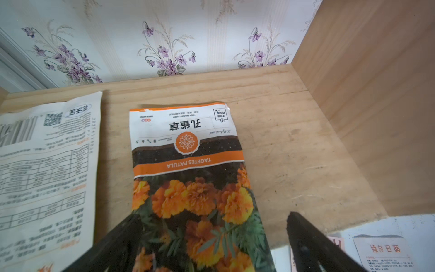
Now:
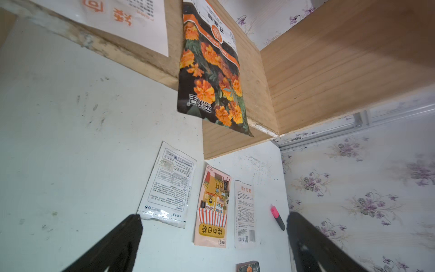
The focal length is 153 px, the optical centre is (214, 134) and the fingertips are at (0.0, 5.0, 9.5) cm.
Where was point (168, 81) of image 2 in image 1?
out of view
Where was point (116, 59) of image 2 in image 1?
out of view
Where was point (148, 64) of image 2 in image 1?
out of view
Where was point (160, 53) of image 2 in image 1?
out of view
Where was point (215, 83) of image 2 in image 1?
[178, 255]
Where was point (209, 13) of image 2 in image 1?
[173, 121]
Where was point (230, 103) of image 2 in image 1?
[216, 269]
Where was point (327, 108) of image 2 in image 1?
out of view
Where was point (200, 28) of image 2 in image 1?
[155, 167]
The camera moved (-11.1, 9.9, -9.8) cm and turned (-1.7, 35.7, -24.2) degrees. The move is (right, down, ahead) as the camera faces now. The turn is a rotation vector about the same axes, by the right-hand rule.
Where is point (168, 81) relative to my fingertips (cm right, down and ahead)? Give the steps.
In image 1: out of view, so can't triangulate
Estimated depth ≈ 13.5 cm
Right of the camera ≈ -4.1 cm
Down from the camera ≈ -4.4 cm
Offset = (right, down, depth) - fingertips = (-4.1, -4.4, 13.5) - (0.0, 5.0, 9.5) = (-4.1, -9.4, 4.0) cm
If I closed now, would that point be between the fingertips? no
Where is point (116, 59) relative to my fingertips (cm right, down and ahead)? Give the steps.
In image 1: out of view, so can't triangulate
Estimated depth ≈ 11.0 cm
Right of the camera ≈ -7.1 cm
Down from the camera ≈ -5.0 cm
Offset = (right, down, depth) - fingertips = (-7.1, -5.0, 11.0) - (0.0, 5.0, 9.5) = (-7.1, -10.0, 1.5) cm
If I closed now, would that point be between the fingertips? no
